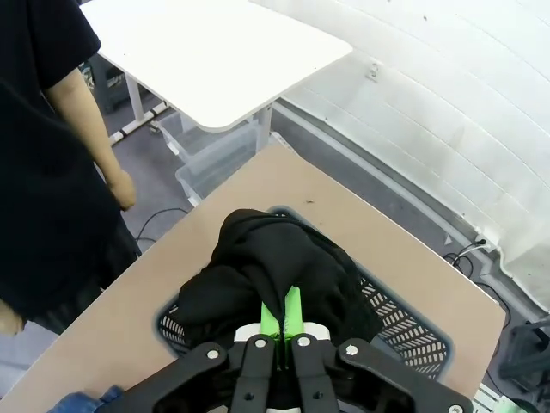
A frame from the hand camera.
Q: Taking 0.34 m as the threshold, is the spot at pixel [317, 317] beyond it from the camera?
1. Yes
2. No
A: 2
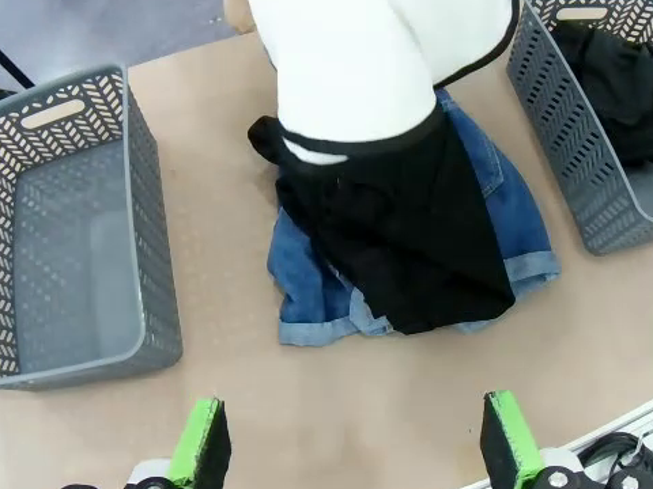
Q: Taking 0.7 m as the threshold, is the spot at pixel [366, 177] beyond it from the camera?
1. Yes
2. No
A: 2
